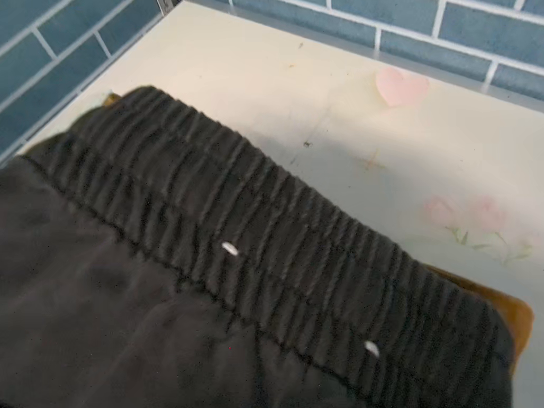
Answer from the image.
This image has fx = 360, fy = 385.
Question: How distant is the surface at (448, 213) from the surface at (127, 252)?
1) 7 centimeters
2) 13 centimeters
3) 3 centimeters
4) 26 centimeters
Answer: 4) 26 centimeters

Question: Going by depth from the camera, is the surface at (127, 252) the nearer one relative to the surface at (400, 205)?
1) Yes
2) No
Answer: 1) Yes

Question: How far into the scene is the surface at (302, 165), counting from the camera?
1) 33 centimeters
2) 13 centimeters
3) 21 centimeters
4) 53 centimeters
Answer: 1) 33 centimeters

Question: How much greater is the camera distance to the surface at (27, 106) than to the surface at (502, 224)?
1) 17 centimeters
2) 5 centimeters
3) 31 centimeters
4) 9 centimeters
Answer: 1) 17 centimeters

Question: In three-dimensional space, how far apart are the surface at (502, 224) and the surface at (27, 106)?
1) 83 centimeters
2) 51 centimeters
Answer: 2) 51 centimeters

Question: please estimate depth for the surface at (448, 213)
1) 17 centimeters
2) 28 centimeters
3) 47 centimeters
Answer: 2) 28 centimeters

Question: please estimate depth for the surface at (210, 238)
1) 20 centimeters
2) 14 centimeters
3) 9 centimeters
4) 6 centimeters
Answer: 3) 9 centimeters

